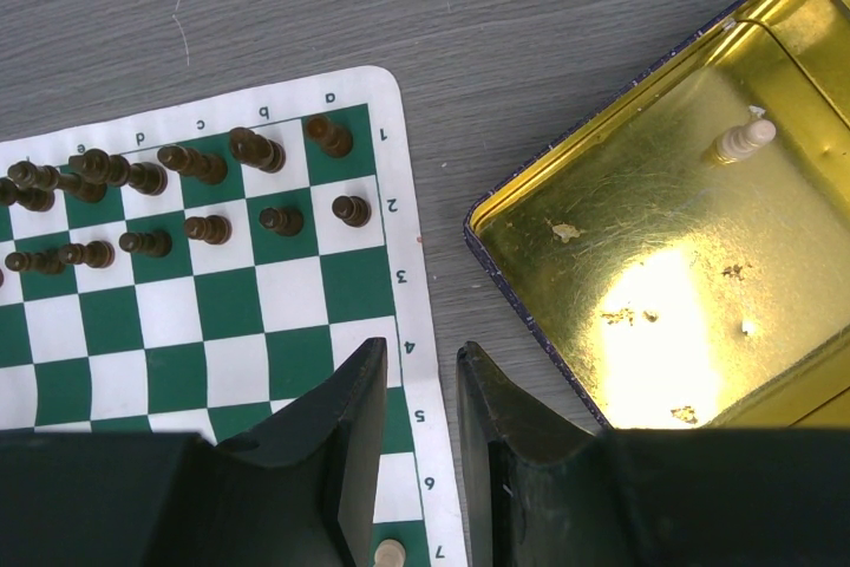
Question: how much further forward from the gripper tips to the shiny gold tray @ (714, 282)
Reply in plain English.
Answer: The shiny gold tray is 7.5cm ahead.

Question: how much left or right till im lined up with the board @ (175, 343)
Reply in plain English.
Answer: 13.9cm to the left or so.

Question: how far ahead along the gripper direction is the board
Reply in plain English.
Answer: Looks like 7.8cm.

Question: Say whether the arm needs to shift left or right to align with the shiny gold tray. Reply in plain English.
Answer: That's right.

